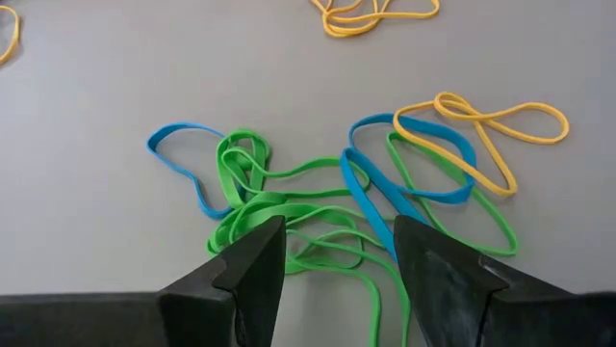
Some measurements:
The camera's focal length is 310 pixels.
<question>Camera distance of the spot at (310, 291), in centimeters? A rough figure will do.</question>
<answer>14 centimeters</answer>
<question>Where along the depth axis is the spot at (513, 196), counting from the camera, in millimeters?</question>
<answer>149 millimeters</answer>
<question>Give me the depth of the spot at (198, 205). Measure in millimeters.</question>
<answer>161 millimeters</answer>
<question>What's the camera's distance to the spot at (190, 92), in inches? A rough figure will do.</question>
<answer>8 inches</answer>
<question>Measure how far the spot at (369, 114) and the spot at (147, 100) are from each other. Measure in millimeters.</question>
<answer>142 millimeters</answer>
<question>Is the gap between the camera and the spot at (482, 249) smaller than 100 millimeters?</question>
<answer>no</answer>
